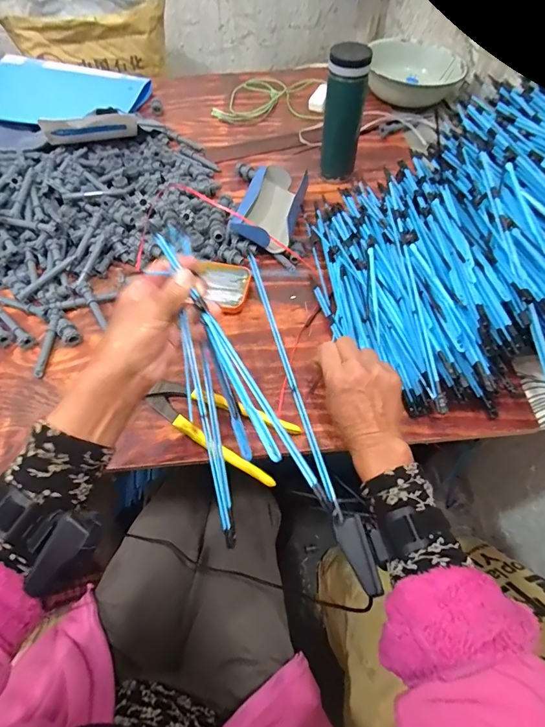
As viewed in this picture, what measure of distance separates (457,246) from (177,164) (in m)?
0.51

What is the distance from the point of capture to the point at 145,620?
0.54 meters

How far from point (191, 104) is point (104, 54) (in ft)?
2.38

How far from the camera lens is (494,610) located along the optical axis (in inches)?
11.27

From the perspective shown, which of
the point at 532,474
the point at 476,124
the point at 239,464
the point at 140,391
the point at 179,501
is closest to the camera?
the point at 140,391

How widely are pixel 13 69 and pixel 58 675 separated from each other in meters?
1.13

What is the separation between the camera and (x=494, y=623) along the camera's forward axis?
0.910 feet

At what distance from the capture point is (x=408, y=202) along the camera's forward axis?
0.55 metres

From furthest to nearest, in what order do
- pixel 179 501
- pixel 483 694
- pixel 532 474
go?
pixel 532 474
pixel 179 501
pixel 483 694

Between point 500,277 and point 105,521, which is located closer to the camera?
point 500,277

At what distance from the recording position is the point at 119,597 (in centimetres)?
55.0

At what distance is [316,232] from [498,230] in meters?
0.24

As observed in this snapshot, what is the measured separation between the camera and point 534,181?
0.46 metres

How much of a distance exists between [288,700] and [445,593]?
301mm

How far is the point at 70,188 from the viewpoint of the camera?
63.7 cm

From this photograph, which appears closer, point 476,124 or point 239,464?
point 239,464

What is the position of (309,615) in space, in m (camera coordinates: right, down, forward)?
(0.095, 0.657, 1.018)

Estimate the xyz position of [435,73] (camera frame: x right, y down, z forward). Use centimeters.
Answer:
(36.8, -65.6, 88.5)

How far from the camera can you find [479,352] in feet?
1.40

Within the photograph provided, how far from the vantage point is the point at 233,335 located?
522 millimetres

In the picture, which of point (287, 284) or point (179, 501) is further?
point (179, 501)

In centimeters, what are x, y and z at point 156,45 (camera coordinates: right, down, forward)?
(-39.6, -108.3, 133.3)

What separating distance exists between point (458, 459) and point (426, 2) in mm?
1296
